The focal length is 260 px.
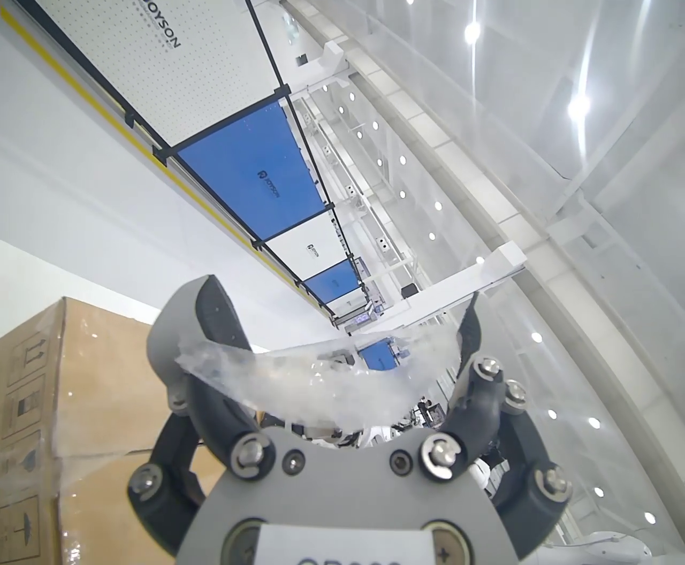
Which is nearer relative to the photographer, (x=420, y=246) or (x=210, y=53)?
(x=210, y=53)

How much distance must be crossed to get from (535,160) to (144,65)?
5.40 metres

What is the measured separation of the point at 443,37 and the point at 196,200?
17.956 ft

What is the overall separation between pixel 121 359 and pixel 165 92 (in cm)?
231.3

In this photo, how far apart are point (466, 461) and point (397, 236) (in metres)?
7.85

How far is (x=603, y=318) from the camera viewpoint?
4.25 metres

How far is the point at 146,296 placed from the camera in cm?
127.5

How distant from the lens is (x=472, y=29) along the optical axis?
3.95 metres

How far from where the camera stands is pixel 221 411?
69 millimetres

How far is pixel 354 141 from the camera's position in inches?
314.15

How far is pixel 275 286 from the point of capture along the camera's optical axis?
3330mm

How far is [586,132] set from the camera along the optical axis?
129.17 inches

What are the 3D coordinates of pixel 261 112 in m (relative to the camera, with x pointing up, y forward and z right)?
(1.416, 2.058, -0.719)

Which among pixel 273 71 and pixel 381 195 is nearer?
pixel 273 71

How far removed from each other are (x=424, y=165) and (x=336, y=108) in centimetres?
374.5

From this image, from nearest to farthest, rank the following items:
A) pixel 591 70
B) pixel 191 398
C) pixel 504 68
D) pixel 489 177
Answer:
pixel 191 398 → pixel 591 70 → pixel 504 68 → pixel 489 177

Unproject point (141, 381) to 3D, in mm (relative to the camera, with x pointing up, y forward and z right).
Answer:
(-87, 216, -183)

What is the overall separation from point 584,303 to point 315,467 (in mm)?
6114

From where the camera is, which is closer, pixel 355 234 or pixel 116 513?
pixel 116 513

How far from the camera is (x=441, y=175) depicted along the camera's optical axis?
20.480 feet

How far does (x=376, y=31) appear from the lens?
5855 mm

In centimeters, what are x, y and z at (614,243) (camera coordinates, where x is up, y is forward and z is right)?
(59.2, 357.5, 400.8)

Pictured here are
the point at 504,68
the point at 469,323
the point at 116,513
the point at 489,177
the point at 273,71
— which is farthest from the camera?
the point at 489,177
